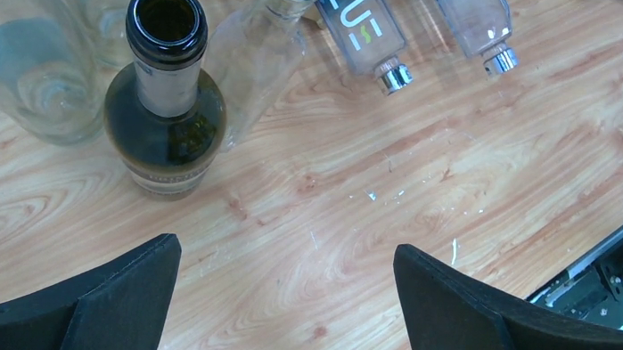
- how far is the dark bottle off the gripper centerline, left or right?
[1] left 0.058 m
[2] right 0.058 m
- 1
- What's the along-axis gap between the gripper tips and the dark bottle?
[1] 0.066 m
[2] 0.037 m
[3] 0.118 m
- 1
